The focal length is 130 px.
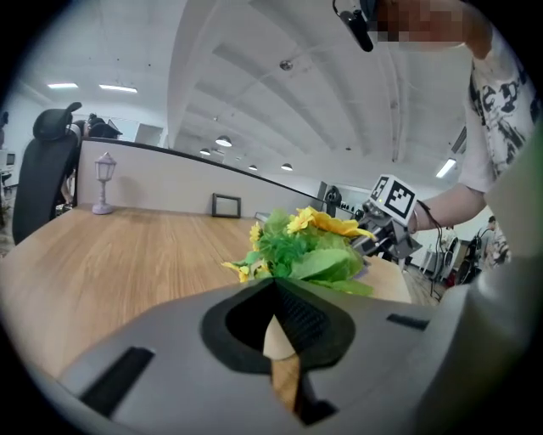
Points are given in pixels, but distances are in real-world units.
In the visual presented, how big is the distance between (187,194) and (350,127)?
4.679 m

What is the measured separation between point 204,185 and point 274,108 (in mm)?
4145

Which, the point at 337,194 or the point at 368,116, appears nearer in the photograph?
the point at 337,194

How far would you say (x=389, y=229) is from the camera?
17.9cm

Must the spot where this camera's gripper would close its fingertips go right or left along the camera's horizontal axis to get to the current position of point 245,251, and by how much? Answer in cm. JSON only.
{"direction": "left", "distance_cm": 8.1}

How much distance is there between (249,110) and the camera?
339.3cm

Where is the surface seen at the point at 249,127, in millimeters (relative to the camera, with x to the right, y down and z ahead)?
(-870, -3404, 4337)

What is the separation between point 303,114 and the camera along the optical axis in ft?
10.726

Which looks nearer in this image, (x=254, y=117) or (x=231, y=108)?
(x=231, y=108)

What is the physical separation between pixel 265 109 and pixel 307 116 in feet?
4.326

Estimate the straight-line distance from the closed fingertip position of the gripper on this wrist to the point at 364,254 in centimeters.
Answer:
19.1

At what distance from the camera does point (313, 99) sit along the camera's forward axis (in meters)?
2.584

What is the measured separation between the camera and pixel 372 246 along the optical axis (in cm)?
19.7

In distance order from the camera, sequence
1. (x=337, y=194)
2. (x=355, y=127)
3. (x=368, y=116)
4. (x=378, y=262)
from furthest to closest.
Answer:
(x=355, y=127) > (x=368, y=116) > (x=337, y=194) > (x=378, y=262)

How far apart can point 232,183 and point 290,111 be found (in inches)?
160.25

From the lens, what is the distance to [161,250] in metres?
0.217

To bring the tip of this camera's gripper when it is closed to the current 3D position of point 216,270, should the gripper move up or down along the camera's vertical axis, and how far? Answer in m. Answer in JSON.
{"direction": "down", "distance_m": 0.052}

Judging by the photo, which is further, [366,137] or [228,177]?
[366,137]

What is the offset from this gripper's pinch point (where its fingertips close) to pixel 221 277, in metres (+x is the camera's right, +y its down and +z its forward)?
(-0.101, 0.058, 0.099)

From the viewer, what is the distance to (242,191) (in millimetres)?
690

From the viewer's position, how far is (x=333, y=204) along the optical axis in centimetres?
116.8

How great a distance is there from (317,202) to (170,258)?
1332mm

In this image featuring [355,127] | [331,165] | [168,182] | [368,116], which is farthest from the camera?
[331,165]

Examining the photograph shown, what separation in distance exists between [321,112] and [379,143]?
2.281m

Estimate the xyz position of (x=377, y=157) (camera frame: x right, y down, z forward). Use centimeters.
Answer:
(421.6, -234.7, 403.0)

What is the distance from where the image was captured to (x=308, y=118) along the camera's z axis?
340.1 centimetres

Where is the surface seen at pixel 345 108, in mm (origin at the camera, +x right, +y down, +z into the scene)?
(1924, -2825, 2484)
